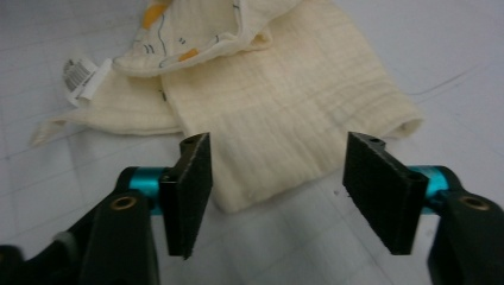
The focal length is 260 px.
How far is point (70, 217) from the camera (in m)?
0.107
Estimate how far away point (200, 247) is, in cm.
10.6
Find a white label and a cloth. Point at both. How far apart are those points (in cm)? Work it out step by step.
White label: pixel (82, 76), depth ~ 14.8 cm
Cloth: pixel (279, 107), depth ~ 13.4 cm
Gap in the image plane ~ 11.4 cm
Depth gap = 14.8 - 13.4 = 1.4 cm
Total distance = sqrt(gap in the image plane**2 + depth gap**2) = sqrt(11.4**2 + 1.4**2) = 11.5 cm
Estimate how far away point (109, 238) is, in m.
0.053
